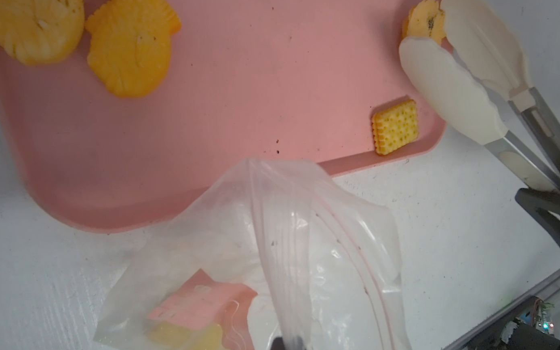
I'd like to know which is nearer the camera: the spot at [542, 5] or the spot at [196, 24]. The spot at [196, 24] sits closer.
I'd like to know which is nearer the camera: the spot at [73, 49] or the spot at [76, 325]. The spot at [73, 49] sits closer.
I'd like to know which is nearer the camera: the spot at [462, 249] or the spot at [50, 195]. The spot at [50, 195] sits closer.
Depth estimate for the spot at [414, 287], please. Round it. The spot at [414, 287] sits about 12 inches away.
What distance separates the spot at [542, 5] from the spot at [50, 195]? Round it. Around 20 inches, point to point.
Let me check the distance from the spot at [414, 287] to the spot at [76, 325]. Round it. Roughly 12 inches.
